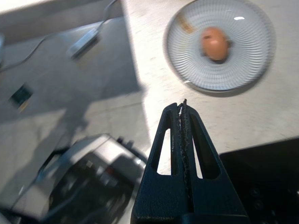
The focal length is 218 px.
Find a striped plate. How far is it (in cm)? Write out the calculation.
Position in the image: (245, 67)
Edges: (165, 46), (275, 46)
Apparent size = 275 - 165 = 110 px
Real size ≈ 19.0 cm
Distance = focal length · real size / apparent size = 218 · 19.0 / 110 = 37.7 cm
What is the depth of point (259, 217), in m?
0.32
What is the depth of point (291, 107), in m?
0.35
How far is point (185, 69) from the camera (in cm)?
38.0
